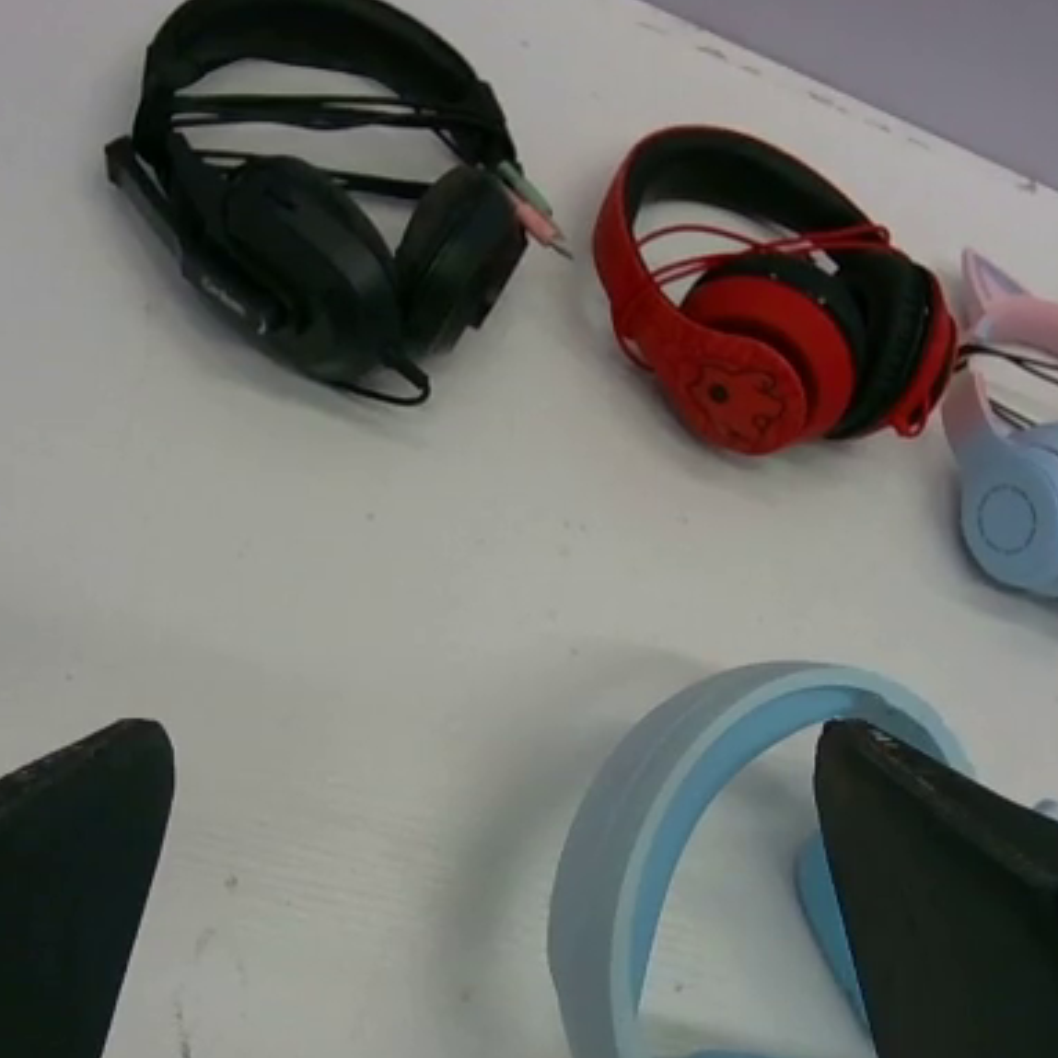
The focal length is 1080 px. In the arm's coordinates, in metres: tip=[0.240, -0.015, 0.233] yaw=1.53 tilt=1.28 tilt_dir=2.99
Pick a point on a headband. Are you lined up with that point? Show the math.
Headband: pixel (656, 785)
Going straight down, the gripper lands at: (264, 923)
Error right in the picture: about 0.104 m
Error up in the picture: about 0.035 m
Picture right, in the arm's axes = (cos(yaw), sin(yaw)) = (cos(1.53), sin(1.53)) = (0.041, 0.999)
Picture up, in the arm's axes = (-sin(yaw), cos(yaw)) = (-0.999, 0.041)
Move = error right * picture right + error up * picture up = 0.104 * (0.041, 0.999) + 0.035 * (-0.999, 0.041) = (-0.031, 0.105) m
New position = tip + move = (0.240, -0.015) + (-0.031, 0.105) = (0.209, 0.090) m
Distance to move = sqrt((-0.031)^2 + 0.105^2) = 0.109 m
Lined up (within 0.02 m)? 0.109 >= 0.02, so no
